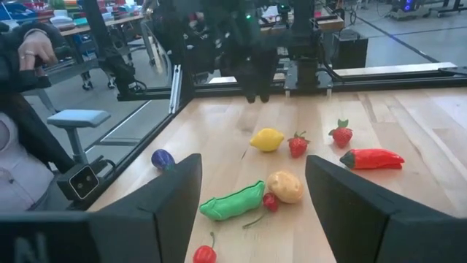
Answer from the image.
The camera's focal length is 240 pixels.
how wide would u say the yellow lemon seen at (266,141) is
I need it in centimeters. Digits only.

4.7

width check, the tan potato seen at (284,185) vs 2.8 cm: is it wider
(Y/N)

Y.

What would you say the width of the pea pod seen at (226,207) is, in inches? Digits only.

1.1

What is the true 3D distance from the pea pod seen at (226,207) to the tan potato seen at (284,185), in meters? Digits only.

0.085

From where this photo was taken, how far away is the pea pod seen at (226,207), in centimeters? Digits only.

31.4

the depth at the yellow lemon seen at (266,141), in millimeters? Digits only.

429

